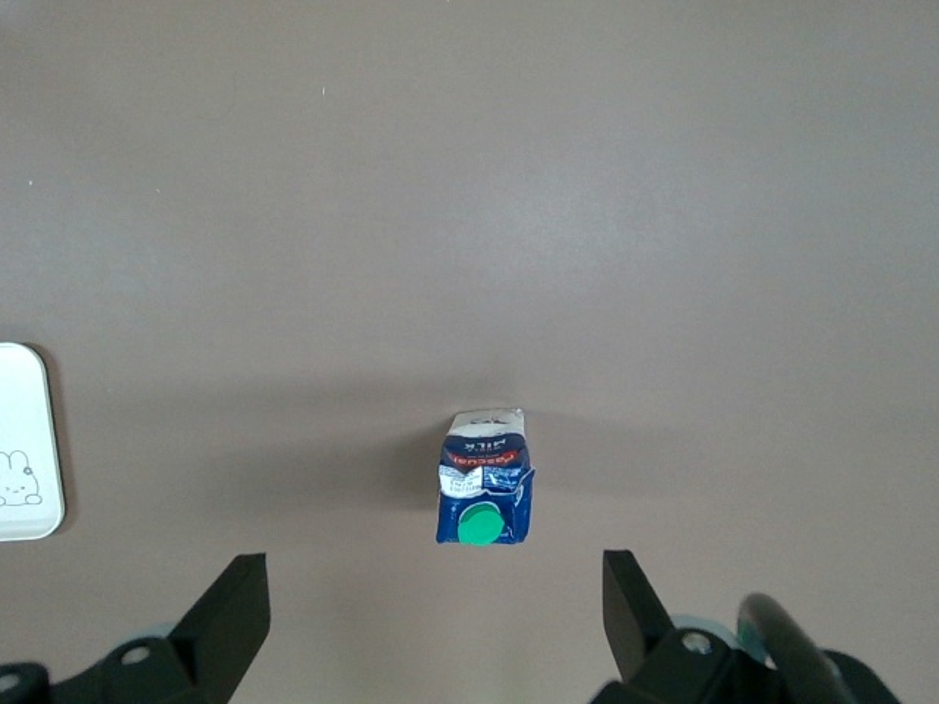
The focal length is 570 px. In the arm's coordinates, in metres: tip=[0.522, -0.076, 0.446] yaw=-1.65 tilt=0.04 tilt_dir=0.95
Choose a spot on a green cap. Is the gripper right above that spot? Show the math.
Green cap: at (480, 527)
Where the gripper would land: (473, 370)
Error right in the picture ≈ 0.009 m
Error up in the picture ≈ -0.092 m
Picture right, in the arm's axes = (cos(yaw), sin(yaw)) = (cos(-1.65), sin(-1.65)) = (-0.079, -0.997)
Picture up, in the arm's axes = (-sin(yaw), cos(yaw)) = (0.997, -0.079)
Move = error right * picture right + error up * picture up = 0.009 * (-0.079, -0.997) + (-0.092) * (0.997, -0.079) = (-0.092, -0.002) m
Goal = tip + move = (0.522, -0.076) + (-0.092, -0.002) = (0.430, -0.078) m
Distance to move = sqrt((-0.092)^2 + (-0.002)^2) = 0.092 m
Lined up (within 0.02 m)? 0.092 >= 0.02, so no
